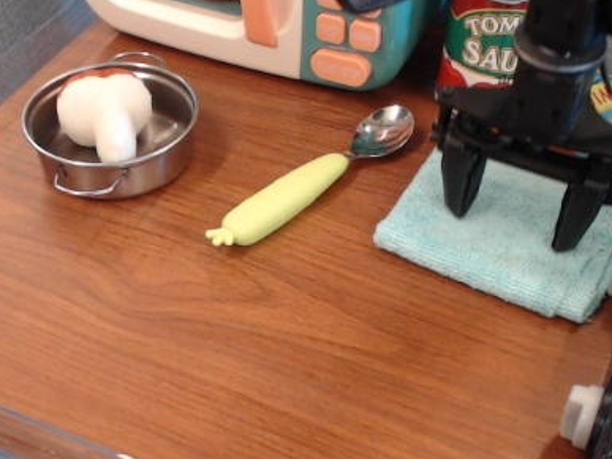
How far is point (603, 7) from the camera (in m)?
0.394
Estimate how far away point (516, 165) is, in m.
0.471
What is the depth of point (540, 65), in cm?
40.8
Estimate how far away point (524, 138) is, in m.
0.446
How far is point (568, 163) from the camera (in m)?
0.459
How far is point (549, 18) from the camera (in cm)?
40.1
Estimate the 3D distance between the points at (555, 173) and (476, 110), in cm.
4.9
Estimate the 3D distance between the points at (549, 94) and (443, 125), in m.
0.065
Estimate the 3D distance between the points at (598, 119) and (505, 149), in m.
0.045
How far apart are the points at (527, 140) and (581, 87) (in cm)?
3.4
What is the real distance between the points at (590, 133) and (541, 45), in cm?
5.7
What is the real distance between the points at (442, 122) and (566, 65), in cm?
8.5
